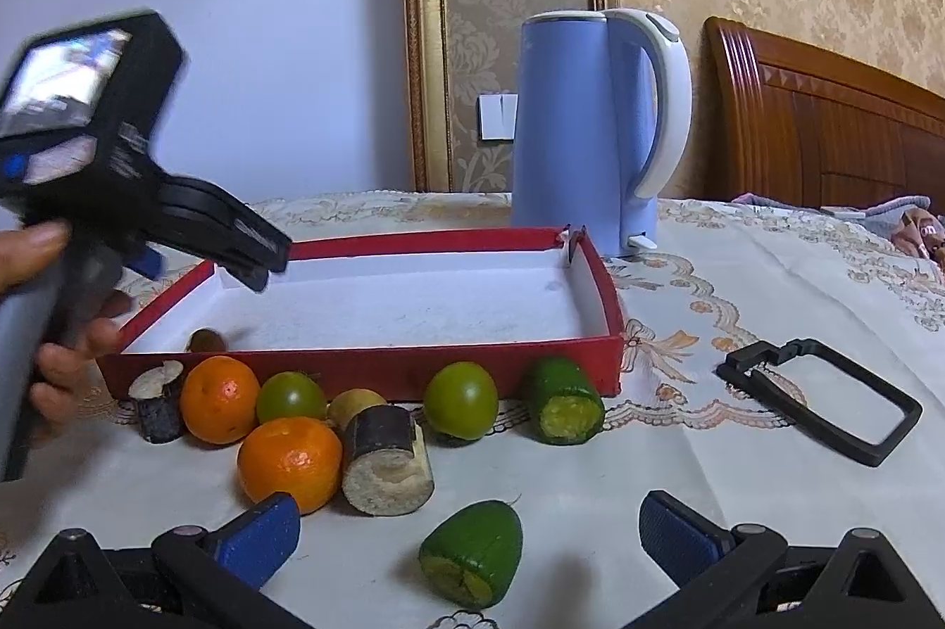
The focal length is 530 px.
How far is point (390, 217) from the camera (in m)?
0.615
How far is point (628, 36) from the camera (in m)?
0.364
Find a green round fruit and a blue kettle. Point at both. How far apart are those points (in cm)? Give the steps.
Green round fruit: at (461, 399), depth ≈ 23.4 cm
Blue kettle: at (583, 135), depth ≈ 42.1 cm
Difference in the image plane ≈ 24.1 cm
Depth difference = 42.1 - 23.4 = 18.7 cm
Distance = √(difference in the image plane² + depth difference²) = √(24.1² + 18.7²) = 30.5 cm
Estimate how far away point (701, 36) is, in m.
0.901
